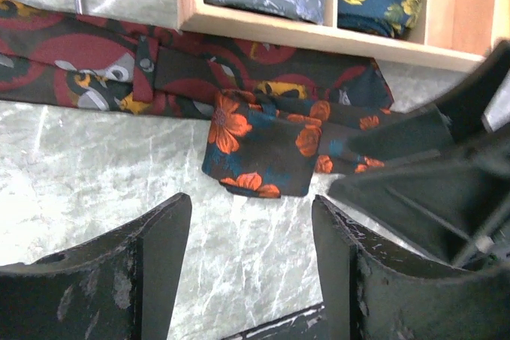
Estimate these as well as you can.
Query: Left or right: where is the compartmented wooden tray at (x=484, y=10) relative to the jaws?
(a) left (b) right
Result: b
Query: What is the depth gap between the gripper fingertips and the compartmented wooden tray at (x=484, y=10), along the approach direction only?
(a) 0.171 m (b) 0.735 m (c) 0.452 m (d) 0.278 m
Result: d
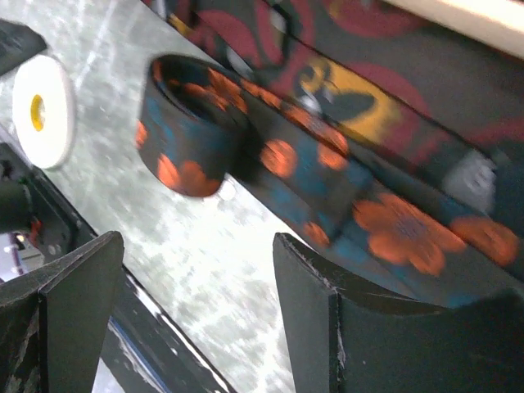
Query: Left or right: where is the roll at (x=42, y=93) relative to the jaws?
(a) right (b) left
Result: b
Query: What is the depth gap between the gripper fingertips and the roll at (x=42, y=93), along the approach direction only?
(a) 0.244 m (b) 0.116 m
Result: a
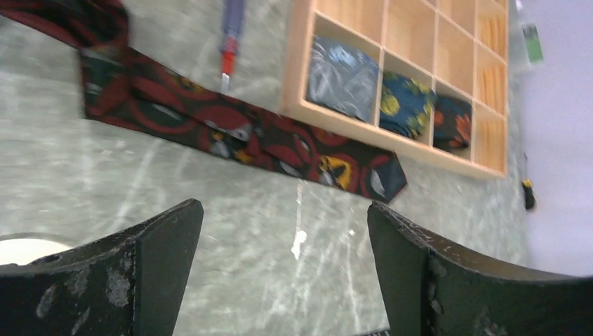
Query: Left or right: where is the compartmented wooden tray at (x=435, y=41) relative to the jaws?
(a) left (b) right
Result: b
Query: What is the depth gap between the gripper fingertips and the compartmented wooden tray at (x=435, y=41), along the approach direction only?
(a) 0.686 m (b) 0.185 m (c) 0.096 m (d) 0.356 m
Result: d
